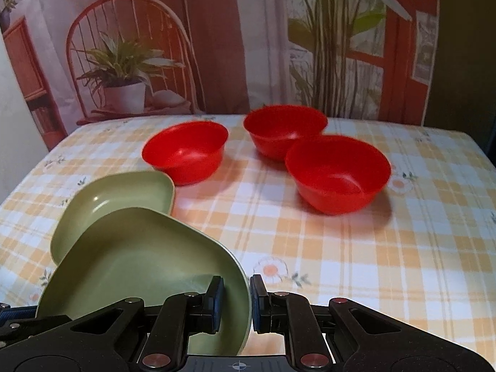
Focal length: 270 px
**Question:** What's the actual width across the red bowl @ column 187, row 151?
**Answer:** 10.4 centimetres

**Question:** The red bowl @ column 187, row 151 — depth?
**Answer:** 39.2 centimetres

